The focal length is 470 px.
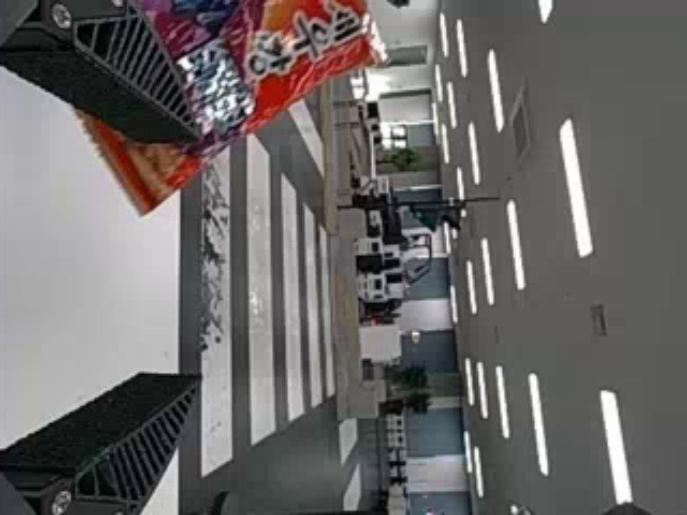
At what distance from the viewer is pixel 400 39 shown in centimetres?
1227.1

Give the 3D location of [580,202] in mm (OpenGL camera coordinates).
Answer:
(2105, 487, -4024)

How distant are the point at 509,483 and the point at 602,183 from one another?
6.39 m

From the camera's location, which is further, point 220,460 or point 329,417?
point 329,417

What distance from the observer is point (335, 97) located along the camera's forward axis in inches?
292.71

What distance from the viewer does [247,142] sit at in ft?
11.33

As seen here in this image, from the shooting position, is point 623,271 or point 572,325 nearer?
point 623,271

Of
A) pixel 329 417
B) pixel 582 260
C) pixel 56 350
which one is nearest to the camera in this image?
pixel 56 350

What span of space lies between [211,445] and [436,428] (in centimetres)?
1223.3

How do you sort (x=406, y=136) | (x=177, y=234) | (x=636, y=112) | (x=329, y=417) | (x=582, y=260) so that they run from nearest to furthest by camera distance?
(x=177, y=234), (x=636, y=112), (x=582, y=260), (x=329, y=417), (x=406, y=136)

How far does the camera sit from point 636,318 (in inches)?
126.06

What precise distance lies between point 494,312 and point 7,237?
8.60 meters

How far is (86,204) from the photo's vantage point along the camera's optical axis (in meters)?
0.50

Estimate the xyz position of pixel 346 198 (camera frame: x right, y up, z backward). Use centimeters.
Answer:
(5.6, 89.8, -710.2)

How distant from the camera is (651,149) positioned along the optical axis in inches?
112.91

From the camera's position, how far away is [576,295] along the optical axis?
4.33m

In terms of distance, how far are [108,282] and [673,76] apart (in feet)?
10.49

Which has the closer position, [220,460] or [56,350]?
[56,350]

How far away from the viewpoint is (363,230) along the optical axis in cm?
717.0

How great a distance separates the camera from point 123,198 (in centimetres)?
56.4

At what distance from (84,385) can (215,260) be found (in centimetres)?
229.2

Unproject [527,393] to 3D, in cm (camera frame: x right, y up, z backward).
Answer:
(259.6, -192.9, -646.2)

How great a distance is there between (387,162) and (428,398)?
694.2 cm
